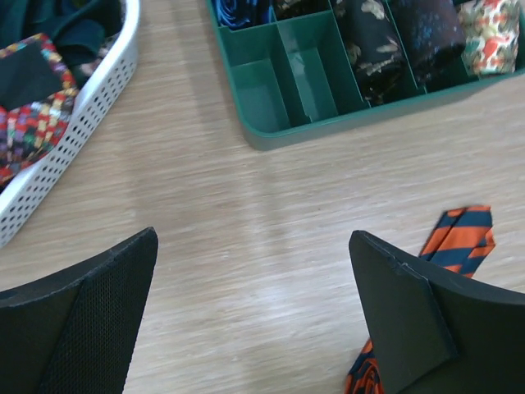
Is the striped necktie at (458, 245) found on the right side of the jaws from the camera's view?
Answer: yes
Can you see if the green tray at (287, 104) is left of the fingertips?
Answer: no
